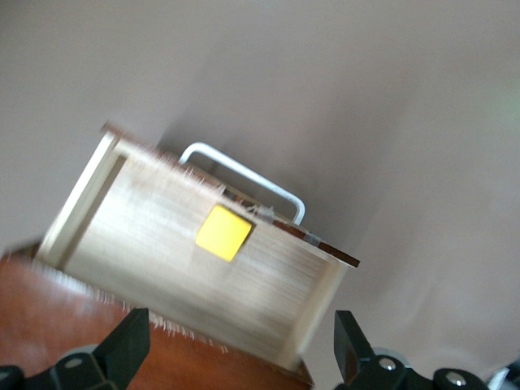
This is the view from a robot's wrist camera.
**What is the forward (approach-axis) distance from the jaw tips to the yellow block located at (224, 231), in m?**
approx. 0.223 metres

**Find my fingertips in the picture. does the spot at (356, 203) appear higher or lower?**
higher

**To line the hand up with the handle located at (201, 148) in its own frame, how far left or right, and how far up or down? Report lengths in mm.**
left by 91 millimetres, up by 113 millimetres

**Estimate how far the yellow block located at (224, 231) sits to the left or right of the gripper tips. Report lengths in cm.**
left by 3.6 centimetres

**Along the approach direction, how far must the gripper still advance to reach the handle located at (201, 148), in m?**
approx. 0.364 metres

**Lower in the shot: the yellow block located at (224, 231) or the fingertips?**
the fingertips

